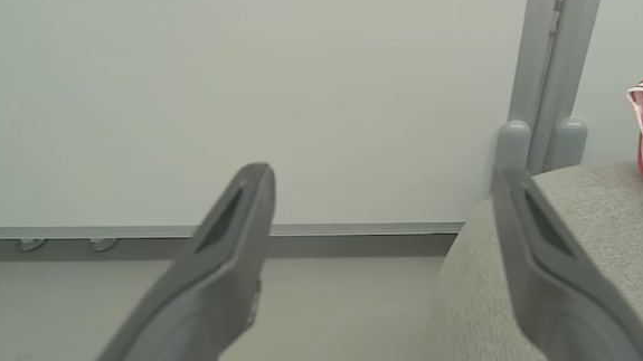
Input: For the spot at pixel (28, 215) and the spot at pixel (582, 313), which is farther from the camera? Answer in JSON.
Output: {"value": "spot at pixel (28, 215)"}
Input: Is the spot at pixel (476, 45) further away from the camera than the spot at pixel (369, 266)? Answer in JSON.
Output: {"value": false}
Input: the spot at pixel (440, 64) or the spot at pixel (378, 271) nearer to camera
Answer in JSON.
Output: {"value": "spot at pixel (440, 64)"}
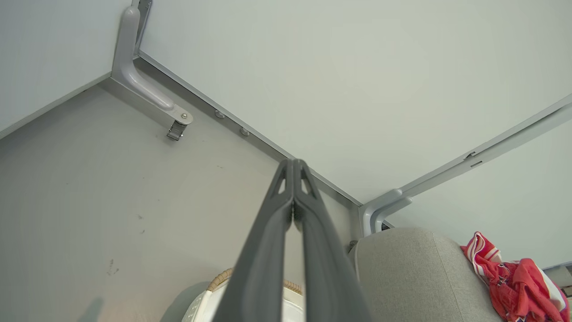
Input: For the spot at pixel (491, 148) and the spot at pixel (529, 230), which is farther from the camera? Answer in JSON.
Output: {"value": "spot at pixel (529, 230)"}
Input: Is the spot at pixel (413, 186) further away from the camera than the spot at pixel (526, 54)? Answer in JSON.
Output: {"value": true}
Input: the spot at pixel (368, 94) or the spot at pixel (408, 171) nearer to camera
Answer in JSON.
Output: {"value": "spot at pixel (368, 94)"}
